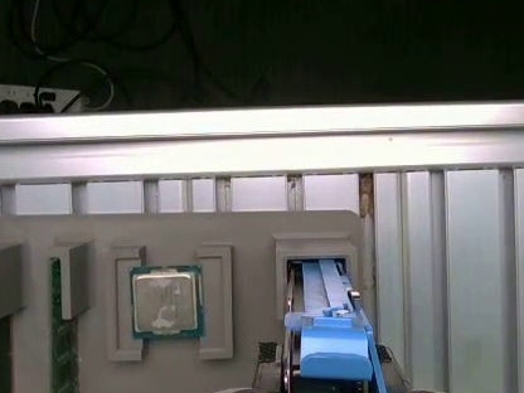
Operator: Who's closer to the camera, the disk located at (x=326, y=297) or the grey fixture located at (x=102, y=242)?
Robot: disk
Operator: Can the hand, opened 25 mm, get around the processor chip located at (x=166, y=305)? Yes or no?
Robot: No.
